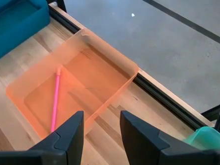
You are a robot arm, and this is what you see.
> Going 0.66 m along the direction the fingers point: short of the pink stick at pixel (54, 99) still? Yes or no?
No.
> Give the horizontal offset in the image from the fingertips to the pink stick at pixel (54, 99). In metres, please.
0.096 m left, roughly.
